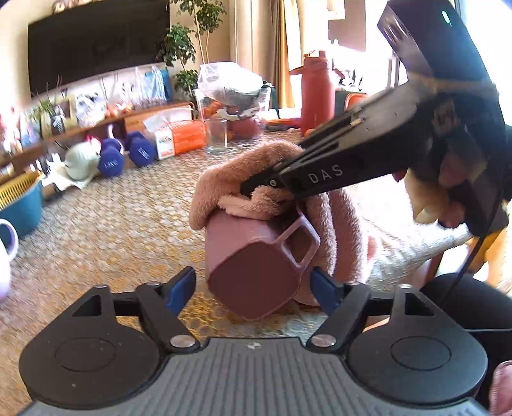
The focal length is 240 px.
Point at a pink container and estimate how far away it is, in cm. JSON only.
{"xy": [253, 272], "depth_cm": 13.6}
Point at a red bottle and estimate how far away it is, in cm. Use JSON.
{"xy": [317, 111], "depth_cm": 59.6}
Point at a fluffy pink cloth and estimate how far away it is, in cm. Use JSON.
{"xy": [347, 252], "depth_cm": 16.1}
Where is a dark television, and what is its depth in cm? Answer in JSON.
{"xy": [95, 38], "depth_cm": 111.2}
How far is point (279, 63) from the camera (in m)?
1.47
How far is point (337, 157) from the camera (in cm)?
11.1
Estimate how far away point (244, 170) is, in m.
0.18
